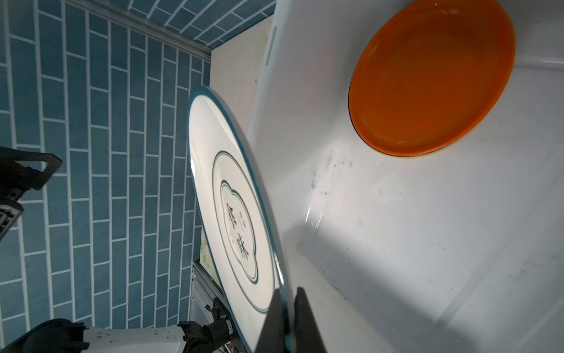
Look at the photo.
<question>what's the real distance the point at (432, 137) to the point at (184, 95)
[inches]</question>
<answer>That's roughly 28.3 inches.</answer>
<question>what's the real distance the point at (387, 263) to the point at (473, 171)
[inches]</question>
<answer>That's roughly 5.6 inches.</answer>
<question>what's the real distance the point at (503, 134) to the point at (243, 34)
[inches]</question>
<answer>That's roughly 21.9 inches.</answer>
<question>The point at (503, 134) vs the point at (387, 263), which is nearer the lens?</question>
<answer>The point at (503, 134) is nearer the lens.</answer>
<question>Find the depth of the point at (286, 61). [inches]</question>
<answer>Maybe 9.0 inches.</answer>
